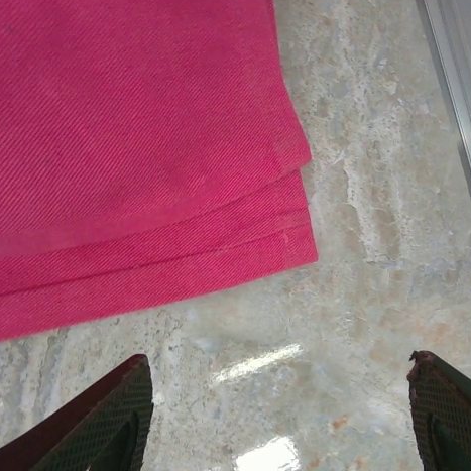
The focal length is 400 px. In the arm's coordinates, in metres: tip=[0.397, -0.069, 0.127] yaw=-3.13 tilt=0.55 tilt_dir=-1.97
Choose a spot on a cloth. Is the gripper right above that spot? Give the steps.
Cloth: pixel (127, 153)
Where the gripper would land: (226, 305)
Gap right in the picture ≈ -0.046 m
Gap up in the picture ≈ 0.071 m
Picture right, in the arm's axes = (cos(yaw), sin(yaw)) = (cos(-3.13), sin(-3.13)) = (-1.000, -0.012)
Picture up, in the arm's axes = (-sin(yaw), cos(yaw)) = (0.012, -1.000)
Move = gap right · picture right + gap up · picture up = -0.046 · (-1.000, -0.012) + 0.071 · (0.012, -1.000) = (0.047, -0.070) m
Goal = tip + move = (0.397, -0.069) + (0.047, -0.070) = (0.444, -0.139) m
Length of the move = √(0.047² + (-0.070)²) = 0.084 m
Lined up (within 0.02 m)? 0.084 ≥ 0.02, so no
